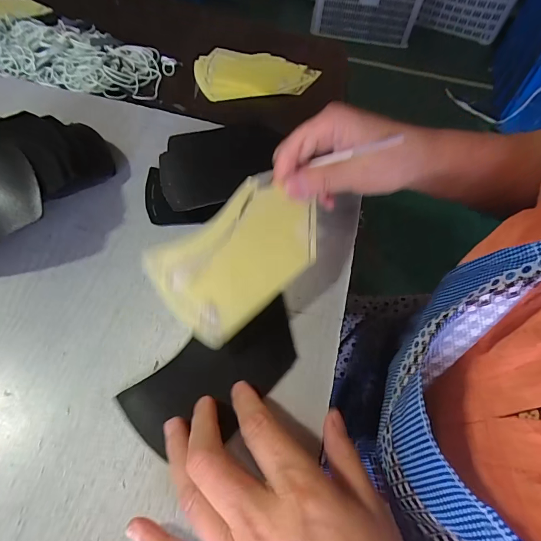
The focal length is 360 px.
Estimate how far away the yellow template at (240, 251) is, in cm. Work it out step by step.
Opposite edges: (168, 308), (313, 203)
True size ≈ 12.8 cm
Size in pixels = √((313 - 168)² + (308 - 203)²) = 179 px
Depth = focal length × true size / size in pixels = 360 × 12.8 / 179 = 25.7 cm
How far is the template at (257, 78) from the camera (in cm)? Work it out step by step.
Opposite edges: (195, 83), (321, 71)
True size ≈ 17.5 cm
Size in pixels = √((321 - 195)² + (83 - 71)²) = 127 px
Depth = focal length × true size / size in pixels = 360 × 17.5 / 127 = 49.6 cm
